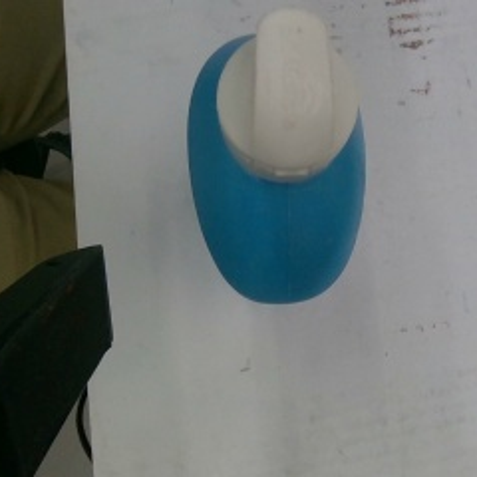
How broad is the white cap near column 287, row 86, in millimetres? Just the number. 30
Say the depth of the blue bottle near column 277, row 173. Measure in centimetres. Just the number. 10.1
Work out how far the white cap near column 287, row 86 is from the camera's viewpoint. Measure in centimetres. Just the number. 9.1
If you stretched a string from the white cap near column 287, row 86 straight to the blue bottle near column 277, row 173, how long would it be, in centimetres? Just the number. 2.0
